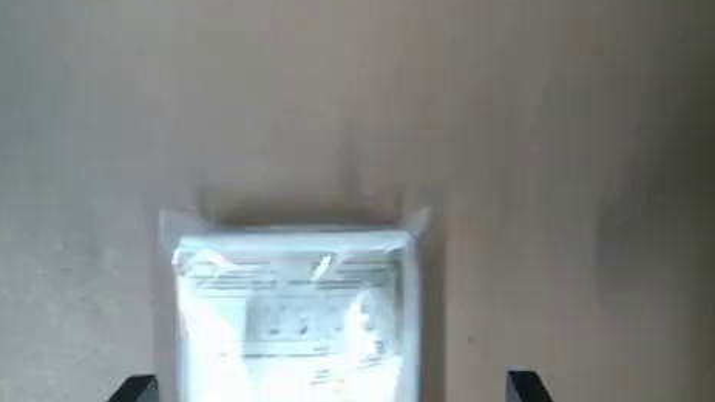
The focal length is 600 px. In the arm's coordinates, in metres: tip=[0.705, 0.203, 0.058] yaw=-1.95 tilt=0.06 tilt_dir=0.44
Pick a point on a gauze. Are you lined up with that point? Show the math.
Gauze: pixel (295, 376)
Going straight down, the gripper lands at: (349, 331)
Gap right in the picture ≈ -0.017 m
Gap up in the picture ≈ -0.014 m
Picture right, in the arm's axes = (cos(yaw), sin(yaw)) = (cos(-1.95), sin(-1.95)) = (-0.370, -0.929)
Picture up, in the arm's axes = (-sin(yaw), cos(yaw)) = (0.929, -0.370)
Move = gap right · picture right + gap up · picture up = -0.017 · (-0.370, -0.929) + (-0.014) · (0.929, -0.370) = (-0.007, 0.021) m
Goal = tip + move = (0.705, 0.203) + (-0.007, 0.021) = (0.698, 0.224) m
Distance to move = √((-0.007)² + 0.021²) = 0.022 m
Lined up (within 0.02 m)? 0.022 ≥ 0.02, so no
